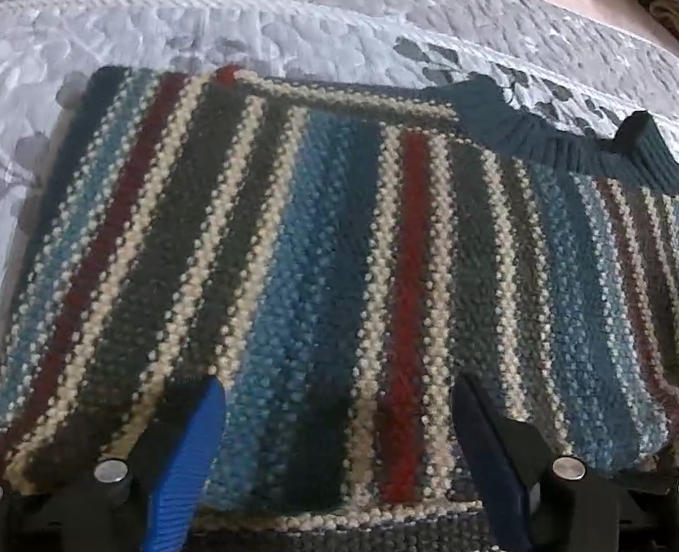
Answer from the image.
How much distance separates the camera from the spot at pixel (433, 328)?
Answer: roughly 0.150 meters
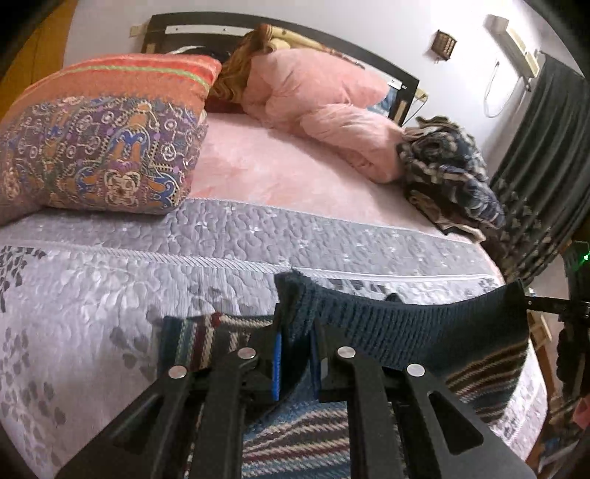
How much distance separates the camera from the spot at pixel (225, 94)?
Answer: roughly 0.744 meters
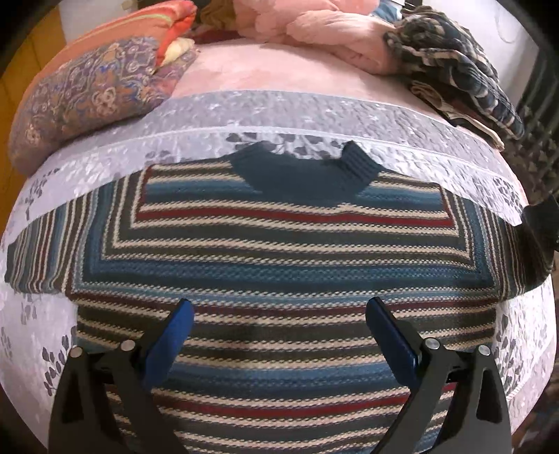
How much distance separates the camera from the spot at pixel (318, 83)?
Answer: roughly 0.394 meters
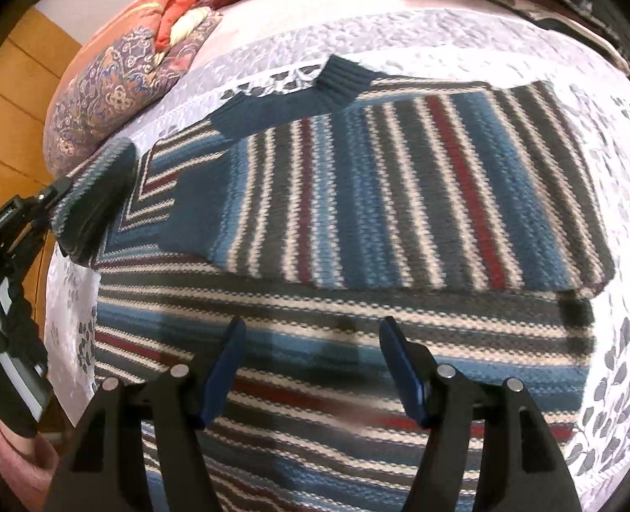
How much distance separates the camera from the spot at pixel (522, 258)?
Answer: roughly 0.114 meters
